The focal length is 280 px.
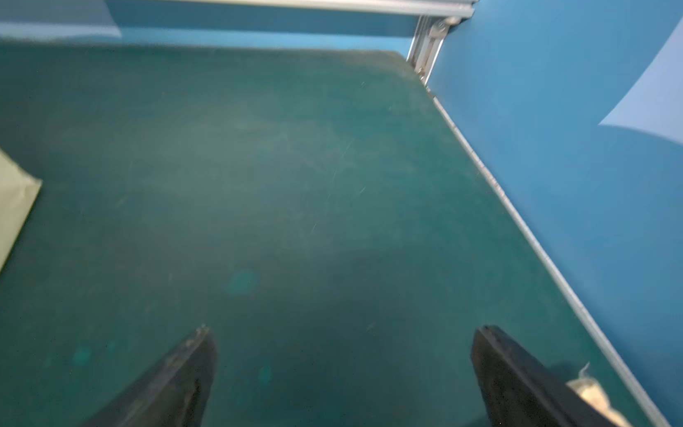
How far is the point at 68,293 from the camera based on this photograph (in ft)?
0.556

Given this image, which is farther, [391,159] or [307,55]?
[307,55]

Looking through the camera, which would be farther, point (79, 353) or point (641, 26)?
point (641, 26)

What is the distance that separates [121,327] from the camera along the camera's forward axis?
16.4 cm

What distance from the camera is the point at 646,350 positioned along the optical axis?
233 mm

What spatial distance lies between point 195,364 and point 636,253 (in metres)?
0.317

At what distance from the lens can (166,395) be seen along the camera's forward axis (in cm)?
7.4

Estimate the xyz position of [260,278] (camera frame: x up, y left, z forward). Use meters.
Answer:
(-0.041, 0.055, 0.193)

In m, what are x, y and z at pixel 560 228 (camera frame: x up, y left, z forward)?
(-0.014, -0.221, 0.283)

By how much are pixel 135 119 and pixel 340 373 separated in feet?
0.898

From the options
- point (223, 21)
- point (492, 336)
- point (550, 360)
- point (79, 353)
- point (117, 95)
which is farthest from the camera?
point (223, 21)

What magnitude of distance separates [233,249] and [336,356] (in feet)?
0.320

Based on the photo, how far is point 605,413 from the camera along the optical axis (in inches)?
6.45

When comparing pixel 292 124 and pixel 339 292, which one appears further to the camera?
pixel 292 124

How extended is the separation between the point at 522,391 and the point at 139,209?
0.241 meters

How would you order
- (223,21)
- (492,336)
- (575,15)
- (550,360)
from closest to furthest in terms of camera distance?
(492,336)
(550,360)
(575,15)
(223,21)

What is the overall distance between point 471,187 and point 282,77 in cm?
25.1

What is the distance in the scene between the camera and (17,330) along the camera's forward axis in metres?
0.156

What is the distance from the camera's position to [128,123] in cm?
25.2

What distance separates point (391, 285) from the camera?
0.205 metres

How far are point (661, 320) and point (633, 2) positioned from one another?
23.2cm

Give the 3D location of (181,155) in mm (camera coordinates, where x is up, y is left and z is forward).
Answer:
(49, 141, 241)

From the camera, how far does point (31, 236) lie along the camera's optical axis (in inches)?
7.24
